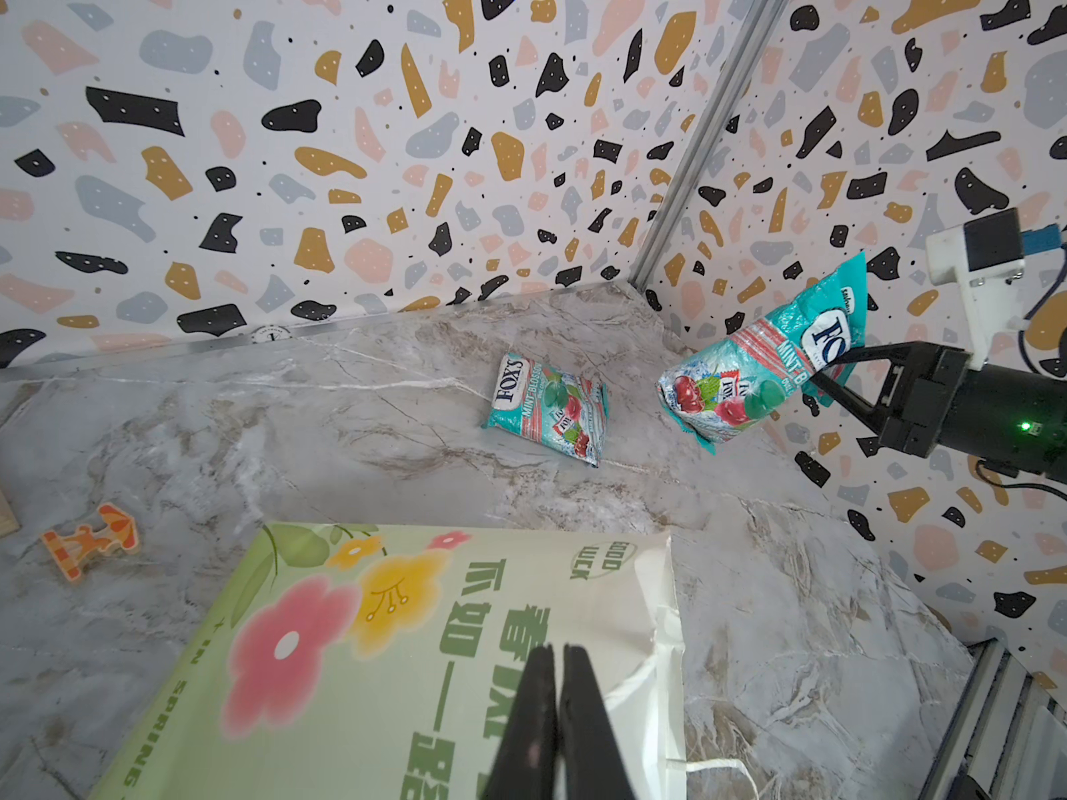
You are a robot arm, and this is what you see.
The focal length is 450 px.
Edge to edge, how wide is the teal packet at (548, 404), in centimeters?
I'd say 14.1 centimeters.
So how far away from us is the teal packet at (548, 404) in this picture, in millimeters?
I'd estimate 527 millimeters.
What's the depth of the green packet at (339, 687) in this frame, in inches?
6.7 inches, roughly.
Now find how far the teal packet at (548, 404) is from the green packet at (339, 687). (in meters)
About 0.380 meters apart.
